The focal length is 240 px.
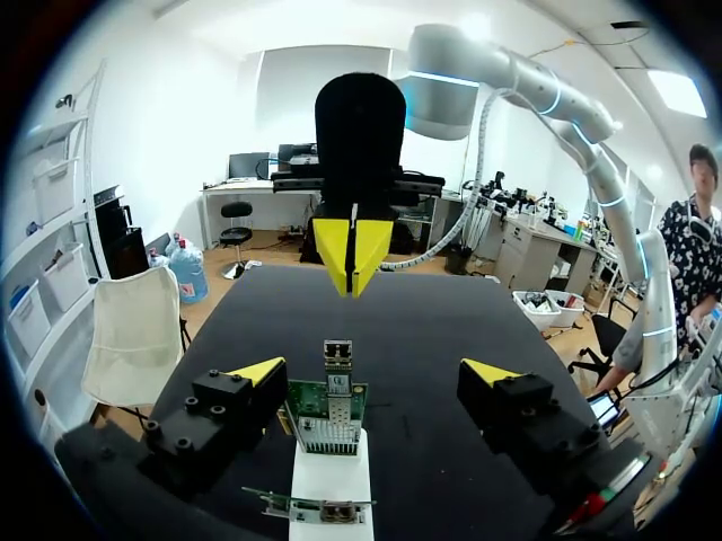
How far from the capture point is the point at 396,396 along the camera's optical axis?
0.293 meters

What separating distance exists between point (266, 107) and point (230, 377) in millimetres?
3276

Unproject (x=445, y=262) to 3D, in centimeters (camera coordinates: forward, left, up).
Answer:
(257.4, -82.0, 15.3)

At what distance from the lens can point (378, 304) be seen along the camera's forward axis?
0.477 meters

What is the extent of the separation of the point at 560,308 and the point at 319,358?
6.801 feet

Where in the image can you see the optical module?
[336,358]

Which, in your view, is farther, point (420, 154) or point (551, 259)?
point (420, 154)

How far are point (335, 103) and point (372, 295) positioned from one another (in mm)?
406

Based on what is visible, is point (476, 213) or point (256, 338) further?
point (476, 213)

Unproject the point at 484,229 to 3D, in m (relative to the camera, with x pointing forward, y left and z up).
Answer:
(2.232, -1.166, 0.480)

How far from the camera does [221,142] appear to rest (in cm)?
215.6

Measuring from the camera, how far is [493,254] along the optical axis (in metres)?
2.266

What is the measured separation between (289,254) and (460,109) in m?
2.436

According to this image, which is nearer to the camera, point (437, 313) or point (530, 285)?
point (437, 313)

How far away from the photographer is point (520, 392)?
0.062 metres

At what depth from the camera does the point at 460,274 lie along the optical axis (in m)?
2.362

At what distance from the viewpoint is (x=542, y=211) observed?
229.2cm

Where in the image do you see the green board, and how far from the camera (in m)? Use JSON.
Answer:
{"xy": [325, 416], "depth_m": 0.153}

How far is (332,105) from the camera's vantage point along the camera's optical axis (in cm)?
13.9
